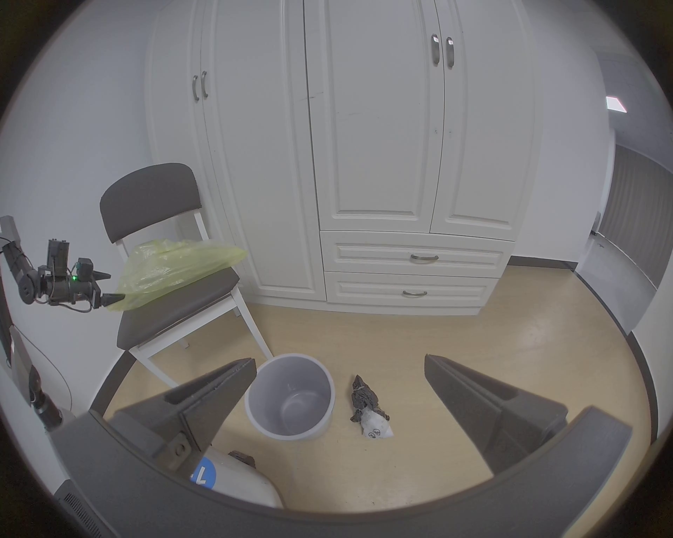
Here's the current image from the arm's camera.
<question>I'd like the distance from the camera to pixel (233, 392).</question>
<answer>65 mm.</answer>
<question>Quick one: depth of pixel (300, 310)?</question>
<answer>939 mm.</answer>
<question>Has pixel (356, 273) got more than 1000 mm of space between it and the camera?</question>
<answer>No.</answer>
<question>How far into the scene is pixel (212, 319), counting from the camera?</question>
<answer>441 mm.</answer>
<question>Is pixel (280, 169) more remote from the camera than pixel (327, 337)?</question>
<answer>No.</answer>
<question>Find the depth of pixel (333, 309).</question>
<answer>910 mm.</answer>
